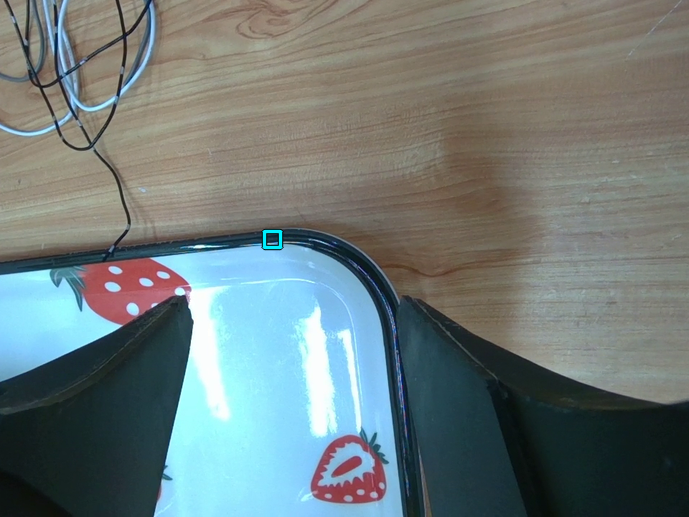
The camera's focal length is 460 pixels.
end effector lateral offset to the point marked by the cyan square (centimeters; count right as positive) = -0.8
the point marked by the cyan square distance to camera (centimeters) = 18.5
